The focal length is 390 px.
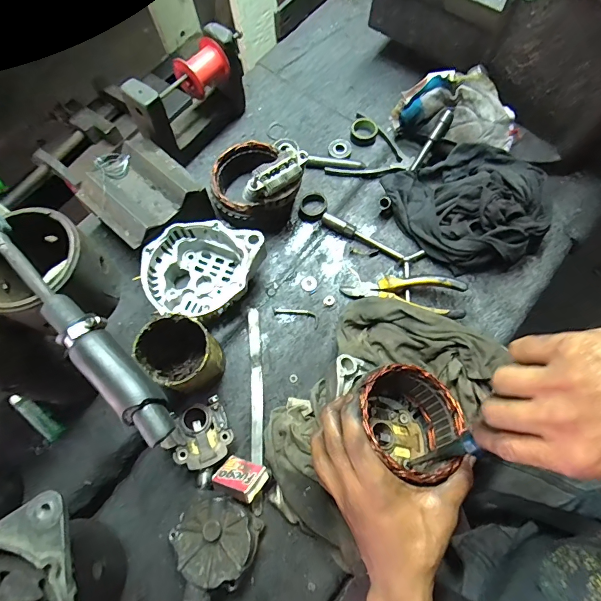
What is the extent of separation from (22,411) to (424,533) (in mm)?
473

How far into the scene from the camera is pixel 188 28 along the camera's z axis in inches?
39.73

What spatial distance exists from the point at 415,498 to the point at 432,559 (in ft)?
0.151

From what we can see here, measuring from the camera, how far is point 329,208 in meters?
0.570

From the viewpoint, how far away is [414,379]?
0.405 meters

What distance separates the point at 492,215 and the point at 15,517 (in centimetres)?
56.3

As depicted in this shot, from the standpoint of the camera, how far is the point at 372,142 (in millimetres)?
610

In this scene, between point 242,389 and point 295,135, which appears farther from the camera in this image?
point 295,135

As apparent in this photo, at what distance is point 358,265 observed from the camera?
0.546 meters

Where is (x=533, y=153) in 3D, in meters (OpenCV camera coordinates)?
(0.335, -0.211, 0.555)

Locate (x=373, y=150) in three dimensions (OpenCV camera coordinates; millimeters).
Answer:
(115, -238, 613)

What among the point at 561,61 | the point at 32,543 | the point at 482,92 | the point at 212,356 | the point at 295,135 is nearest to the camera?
the point at 32,543

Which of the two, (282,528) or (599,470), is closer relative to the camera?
(599,470)

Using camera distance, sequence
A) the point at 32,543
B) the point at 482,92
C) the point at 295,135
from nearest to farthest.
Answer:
the point at 32,543
the point at 482,92
the point at 295,135

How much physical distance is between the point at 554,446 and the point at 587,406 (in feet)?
0.109

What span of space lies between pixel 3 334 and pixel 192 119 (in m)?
0.403

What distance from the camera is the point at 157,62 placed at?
1.001m

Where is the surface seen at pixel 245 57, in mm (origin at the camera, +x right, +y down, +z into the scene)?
(-117, -514, 820)

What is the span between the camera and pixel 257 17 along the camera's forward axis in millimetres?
783

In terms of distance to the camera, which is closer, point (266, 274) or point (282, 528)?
point (282, 528)

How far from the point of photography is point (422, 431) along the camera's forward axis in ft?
1.442

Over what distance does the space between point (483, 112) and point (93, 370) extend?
55.3cm

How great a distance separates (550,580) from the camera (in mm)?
299
